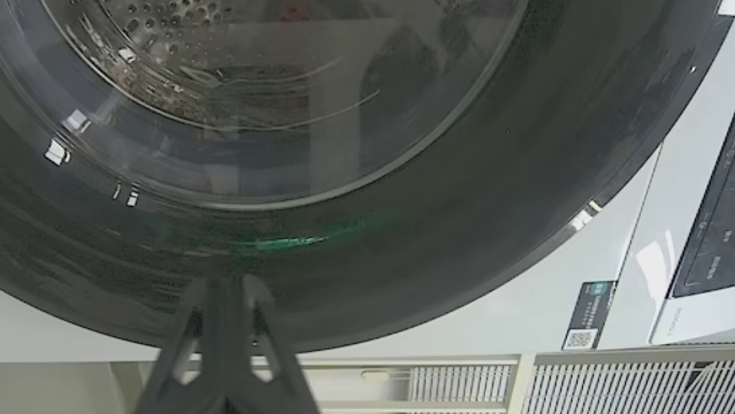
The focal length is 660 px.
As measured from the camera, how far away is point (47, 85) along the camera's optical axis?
14.81 inches

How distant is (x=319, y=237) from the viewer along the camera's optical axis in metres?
0.434

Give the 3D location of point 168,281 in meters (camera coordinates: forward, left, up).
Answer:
(0.415, 0.130, -0.049)

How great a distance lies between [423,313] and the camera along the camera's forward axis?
0.423 metres

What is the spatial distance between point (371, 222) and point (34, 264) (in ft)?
0.721

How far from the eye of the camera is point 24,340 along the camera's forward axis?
422mm

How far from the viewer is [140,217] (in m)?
0.418

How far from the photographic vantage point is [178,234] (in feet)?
1.394

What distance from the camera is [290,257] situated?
433 mm

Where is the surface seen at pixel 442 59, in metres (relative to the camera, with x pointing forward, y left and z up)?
(0.400, -0.042, 0.086)

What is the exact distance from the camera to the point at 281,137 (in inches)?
16.69

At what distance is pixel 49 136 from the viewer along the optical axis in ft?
1.266

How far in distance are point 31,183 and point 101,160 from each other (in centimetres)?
4.7

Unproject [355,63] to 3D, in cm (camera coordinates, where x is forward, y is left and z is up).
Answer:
(40.7, 0.8, 8.7)

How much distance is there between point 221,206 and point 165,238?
43 millimetres
